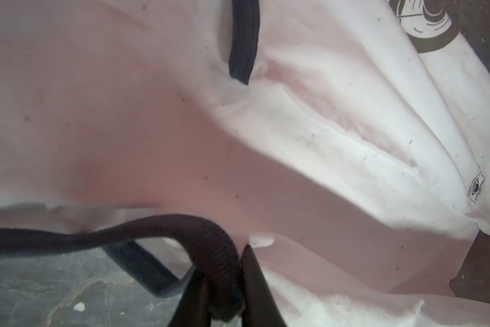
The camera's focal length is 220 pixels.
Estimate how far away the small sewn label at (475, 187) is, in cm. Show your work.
Actual span ~ 3.5 cm
Edge pixels: (470, 199), (481, 174)
Span in pixels = sqrt((481 - 470)**2 + (199 - 174)**2) = 27 px
Depth = focal length * actual span / span in pixels = 220 * 3.5 / 27 = 28.5 cm
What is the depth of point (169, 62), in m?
0.129
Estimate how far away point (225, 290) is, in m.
0.075
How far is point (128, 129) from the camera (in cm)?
12.9
